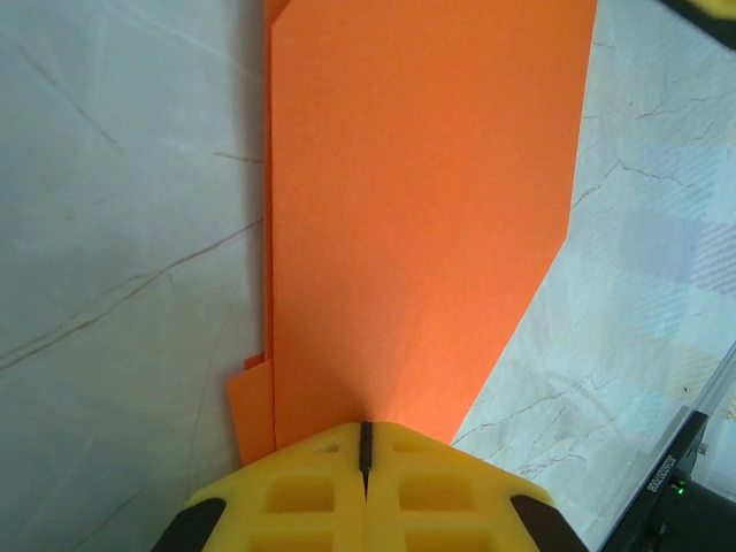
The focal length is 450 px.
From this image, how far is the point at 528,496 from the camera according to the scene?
61mm

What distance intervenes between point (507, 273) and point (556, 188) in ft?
0.088

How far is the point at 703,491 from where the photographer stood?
336 mm

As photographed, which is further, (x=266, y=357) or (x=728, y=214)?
(x=728, y=214)

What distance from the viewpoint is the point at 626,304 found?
0.616 feet

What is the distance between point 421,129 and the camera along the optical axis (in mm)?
80

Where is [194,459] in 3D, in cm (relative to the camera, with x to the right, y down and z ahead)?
(-2.6, 2.8, 6.9)

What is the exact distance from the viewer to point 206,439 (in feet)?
0.228

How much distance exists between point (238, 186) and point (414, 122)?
3.4cm

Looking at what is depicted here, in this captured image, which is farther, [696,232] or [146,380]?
[696,232]

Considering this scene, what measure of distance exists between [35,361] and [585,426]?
0.680 feet

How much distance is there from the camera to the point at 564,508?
21.2cm

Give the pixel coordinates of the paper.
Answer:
[414, 206]

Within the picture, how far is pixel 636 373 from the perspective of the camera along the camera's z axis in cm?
23.0

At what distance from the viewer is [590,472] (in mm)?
224

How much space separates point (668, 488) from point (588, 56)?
1.179 feet

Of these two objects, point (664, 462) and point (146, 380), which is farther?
point (664, 462)

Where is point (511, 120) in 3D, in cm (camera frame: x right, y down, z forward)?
(3.2, -3.4, 9.7)
